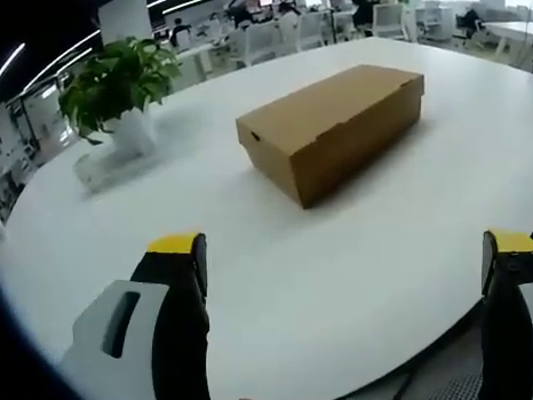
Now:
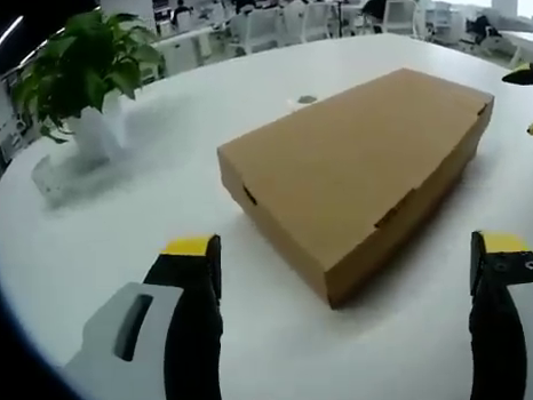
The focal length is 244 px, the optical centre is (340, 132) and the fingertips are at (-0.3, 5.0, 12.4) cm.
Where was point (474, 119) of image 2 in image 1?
[396, 88]
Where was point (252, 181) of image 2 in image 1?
[256, 131]
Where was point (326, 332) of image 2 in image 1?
[299, 223]
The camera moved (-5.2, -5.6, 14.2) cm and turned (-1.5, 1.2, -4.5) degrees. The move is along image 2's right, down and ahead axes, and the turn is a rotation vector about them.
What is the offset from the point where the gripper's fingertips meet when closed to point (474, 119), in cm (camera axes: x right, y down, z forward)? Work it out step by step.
In image 1: (396, 88)
Lens distortion: too large to triangulate
Estimated depth ≈ 22.5 cm
Right of the camera ≈ 13.9 cm
Down from the camera ≈ -1.3 cm
From the fingertips = (right, down, depth) − fingertips = (13.9, -1.3, 22.5) − (-0.3, 5.0, 12.4) = (14.2, -6.3, 10.1) cm
If I closed now, would that point be between the fingertips? no
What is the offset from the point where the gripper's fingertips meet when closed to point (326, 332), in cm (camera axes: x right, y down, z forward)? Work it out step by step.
In image 1: (299, 223)
Lens distortion: too large to triangulate
Estimated depth ≈ 14.2 cm
Right of the camera ≈ -1.1 cm
Down from the camera ≈ 15.7 cm
From the fingertips = (right, down, depth) − fingertips = (-1.1, 15.7, 14.2) − (-0.3, 5.0, 12.4) = (-0.8, 10.7, 1.8) cm
If I closed now, would that point be between the fingertips? no
